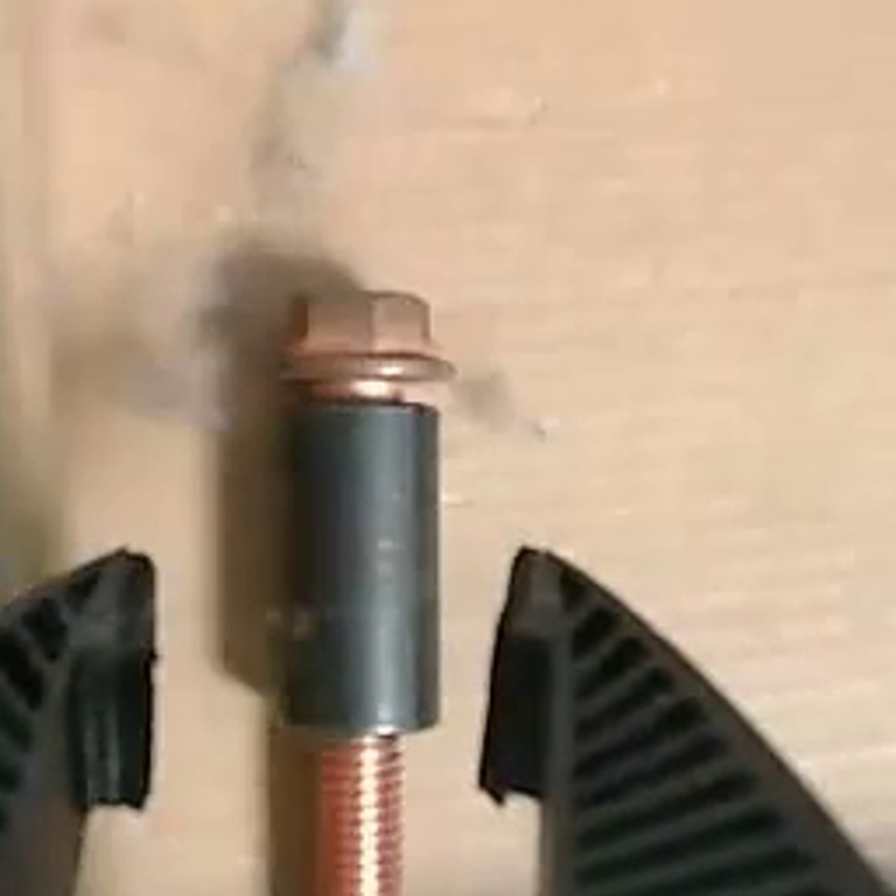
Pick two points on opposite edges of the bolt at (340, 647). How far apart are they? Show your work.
True span ≈ 1.6 cm
Edge pixels: (288, 647), (435, 647)
Span in pixels = 435 - 288 = 147 px
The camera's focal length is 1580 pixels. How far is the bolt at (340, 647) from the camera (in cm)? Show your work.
Distance from the camera = focal length * true span / span in pixels = 1580 * 1.6 / 147 = 17.2 cm
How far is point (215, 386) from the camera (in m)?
0.181
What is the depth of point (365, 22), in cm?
18.9
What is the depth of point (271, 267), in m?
0.184
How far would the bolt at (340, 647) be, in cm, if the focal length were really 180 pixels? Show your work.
Distance from the camera = focal length * true span / span in pixels = 180 * 1.6 / 147 = 2.0 cm
